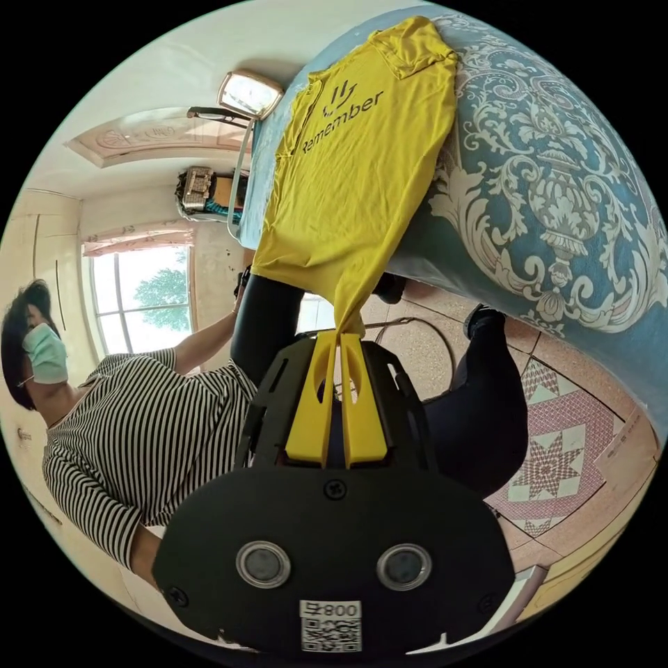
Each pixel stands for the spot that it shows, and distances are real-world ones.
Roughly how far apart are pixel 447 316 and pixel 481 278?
721 millimetres

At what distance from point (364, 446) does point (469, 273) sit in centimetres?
23.8

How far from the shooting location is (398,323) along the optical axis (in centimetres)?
101.7

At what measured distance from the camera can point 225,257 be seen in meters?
3.221

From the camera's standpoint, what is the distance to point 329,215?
0.374 m

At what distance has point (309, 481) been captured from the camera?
46 millimetres

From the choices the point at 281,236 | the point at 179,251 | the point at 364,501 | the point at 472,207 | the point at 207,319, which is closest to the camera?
the point at 364,501

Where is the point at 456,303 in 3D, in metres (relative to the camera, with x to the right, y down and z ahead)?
(0.542, -0.158, 0.774)

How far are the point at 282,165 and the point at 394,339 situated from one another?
3.359ft

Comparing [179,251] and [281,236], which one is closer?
[281,236]

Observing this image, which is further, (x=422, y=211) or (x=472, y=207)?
(x=422, y=211)

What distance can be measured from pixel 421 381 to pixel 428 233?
905 millimetres

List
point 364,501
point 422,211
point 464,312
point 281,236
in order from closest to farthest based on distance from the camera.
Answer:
point 364,501 < point 422,211 < point 281,236 < point 464,312

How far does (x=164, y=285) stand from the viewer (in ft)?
9.574

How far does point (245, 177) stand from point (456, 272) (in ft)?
10.708

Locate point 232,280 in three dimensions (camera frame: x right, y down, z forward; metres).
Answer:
(-2.071, -1.152, 3.454)

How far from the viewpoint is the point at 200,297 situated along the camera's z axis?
332.1 centimetres

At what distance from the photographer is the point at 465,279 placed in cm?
21.4

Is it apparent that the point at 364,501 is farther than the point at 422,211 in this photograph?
No

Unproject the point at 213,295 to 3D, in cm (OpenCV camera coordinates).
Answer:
(-250.8, -86.6, 343.5)

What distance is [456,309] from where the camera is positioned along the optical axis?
0.780 metres

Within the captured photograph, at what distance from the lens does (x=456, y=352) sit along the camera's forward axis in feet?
2.638

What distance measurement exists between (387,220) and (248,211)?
125.6cm
